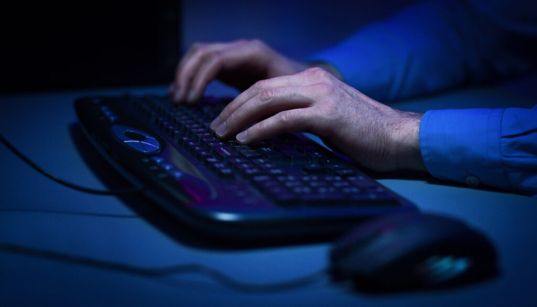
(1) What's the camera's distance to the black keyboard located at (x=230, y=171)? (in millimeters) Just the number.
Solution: 648
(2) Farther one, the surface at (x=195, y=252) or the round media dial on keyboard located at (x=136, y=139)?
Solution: round media dial on keyboard located at (x=136, y=139)
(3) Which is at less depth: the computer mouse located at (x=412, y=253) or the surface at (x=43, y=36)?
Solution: computer mouse located at (x=412, y=253)
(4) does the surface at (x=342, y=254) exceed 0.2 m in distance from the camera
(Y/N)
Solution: Y
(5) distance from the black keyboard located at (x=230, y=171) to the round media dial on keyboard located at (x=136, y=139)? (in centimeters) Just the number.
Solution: 13.3
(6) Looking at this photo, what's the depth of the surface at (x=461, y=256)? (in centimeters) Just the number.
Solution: 54.0
